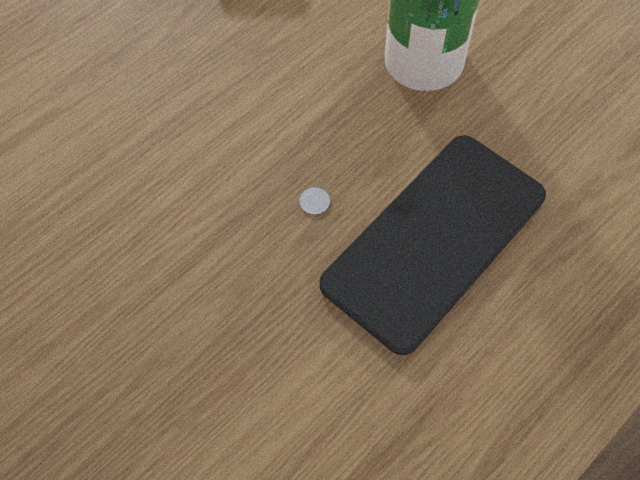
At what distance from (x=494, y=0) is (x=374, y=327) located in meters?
0.295

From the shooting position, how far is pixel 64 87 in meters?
0.562

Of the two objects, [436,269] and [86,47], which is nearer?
[436,269]

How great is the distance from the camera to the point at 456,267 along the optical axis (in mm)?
482

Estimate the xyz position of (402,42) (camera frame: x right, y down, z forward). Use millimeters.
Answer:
(57, -137, 521)

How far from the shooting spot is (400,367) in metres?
0.461

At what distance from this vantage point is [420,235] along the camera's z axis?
492 mm

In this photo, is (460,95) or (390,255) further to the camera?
(460,95)

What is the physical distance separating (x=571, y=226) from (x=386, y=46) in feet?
0.608

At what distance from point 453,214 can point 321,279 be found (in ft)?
0.325

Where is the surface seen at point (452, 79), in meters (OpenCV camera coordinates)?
(0.097, -0.118, 0.554)

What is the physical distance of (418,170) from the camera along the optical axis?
52.5 cm

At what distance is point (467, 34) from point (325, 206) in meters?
0.154

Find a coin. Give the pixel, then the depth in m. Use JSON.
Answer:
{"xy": [314, 201], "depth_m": 0.512}

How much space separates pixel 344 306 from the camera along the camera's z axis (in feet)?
1.546

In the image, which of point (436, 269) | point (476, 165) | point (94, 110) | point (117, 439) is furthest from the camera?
point (94, 110)

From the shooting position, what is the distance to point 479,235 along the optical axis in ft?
1.613

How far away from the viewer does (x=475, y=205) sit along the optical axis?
19.76 inches
